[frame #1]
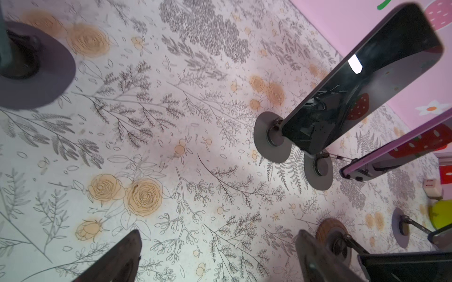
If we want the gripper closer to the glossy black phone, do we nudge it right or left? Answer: right
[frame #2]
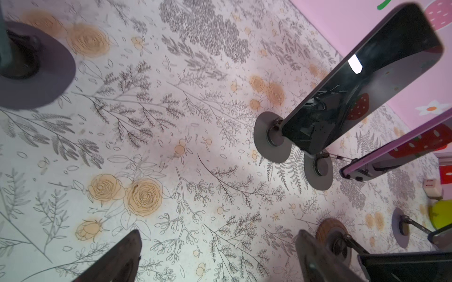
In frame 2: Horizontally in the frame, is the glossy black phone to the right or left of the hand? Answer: right
